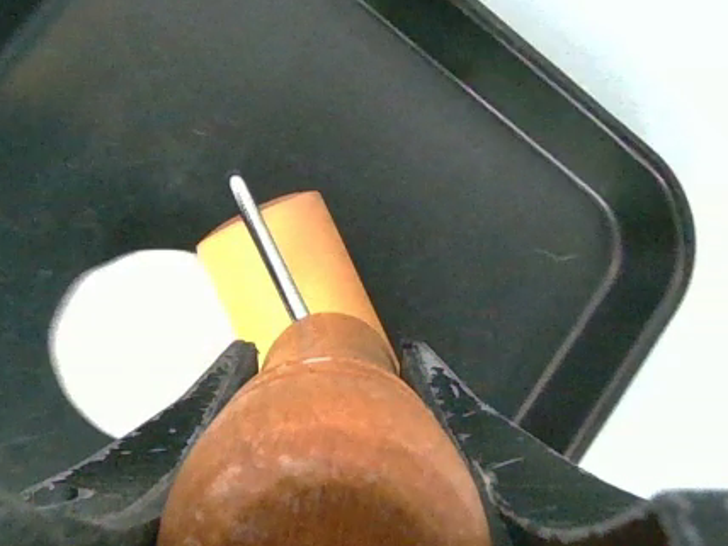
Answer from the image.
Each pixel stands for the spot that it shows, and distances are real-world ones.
The distance separating pixel (89,529) and pixel (75,307) is roughly 177 mm.
The distance separating pixel (28,79) and pixel (94,106) is roughly 22 mm.
The distance separating pixel (244,274) and pixel (267,390) is roughly 124 mm.
Of pixel (89,529) and pixel (28,79), the camera is farther from pixel (28,79).
The z-distance from the camera to pixel (332,431) is 69 mm.
From the lens, pixel (244,274) is about 201 mm away.
From the lens, pixel (94,106) is about 232 mm away.
Measured from the camera, pixel (75,307) is 213 mm away.
